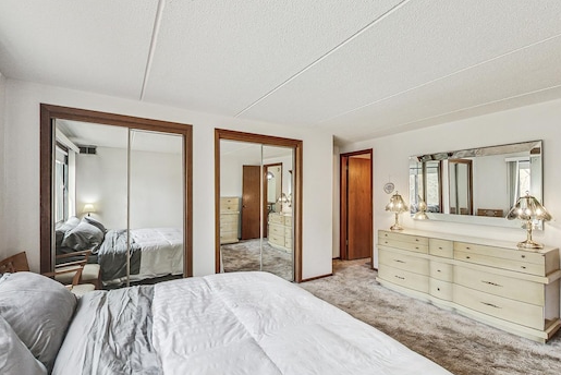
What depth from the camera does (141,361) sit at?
1101 millimetres

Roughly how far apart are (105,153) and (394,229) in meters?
4.09

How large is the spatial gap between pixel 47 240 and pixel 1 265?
0.49m

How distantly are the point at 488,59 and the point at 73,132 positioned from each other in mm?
3827

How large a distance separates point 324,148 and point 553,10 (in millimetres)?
3044

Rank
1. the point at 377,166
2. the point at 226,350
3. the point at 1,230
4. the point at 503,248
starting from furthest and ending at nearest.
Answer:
the point at 377,166, the point at 503,248, the point at 1,230, the point at 226,350

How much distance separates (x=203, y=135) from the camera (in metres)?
3.37

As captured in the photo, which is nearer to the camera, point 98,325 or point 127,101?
point 98,325

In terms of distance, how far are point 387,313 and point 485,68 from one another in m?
2.63

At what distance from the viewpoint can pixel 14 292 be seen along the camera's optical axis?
1276 millimetres

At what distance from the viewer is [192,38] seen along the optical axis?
1.76 metres

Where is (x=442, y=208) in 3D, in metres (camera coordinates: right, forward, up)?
(2.35, 3.85, -0.31)

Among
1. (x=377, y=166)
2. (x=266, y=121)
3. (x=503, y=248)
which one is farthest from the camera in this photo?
(x=377, y=166)

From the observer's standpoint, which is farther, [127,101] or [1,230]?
[127,101]

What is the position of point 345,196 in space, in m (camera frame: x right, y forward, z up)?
(1.35, 5.47, -0.20)

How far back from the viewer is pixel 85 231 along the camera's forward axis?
2812 millimetres

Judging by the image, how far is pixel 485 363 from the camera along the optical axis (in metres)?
2.19

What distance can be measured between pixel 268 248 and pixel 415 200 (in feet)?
7.98

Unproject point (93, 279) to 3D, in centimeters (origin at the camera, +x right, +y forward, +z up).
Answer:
(-194, 268, -95)

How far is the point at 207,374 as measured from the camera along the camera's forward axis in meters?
1.00

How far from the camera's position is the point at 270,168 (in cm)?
405

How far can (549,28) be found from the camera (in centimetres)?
164

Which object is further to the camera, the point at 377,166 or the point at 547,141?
the point at 377,166
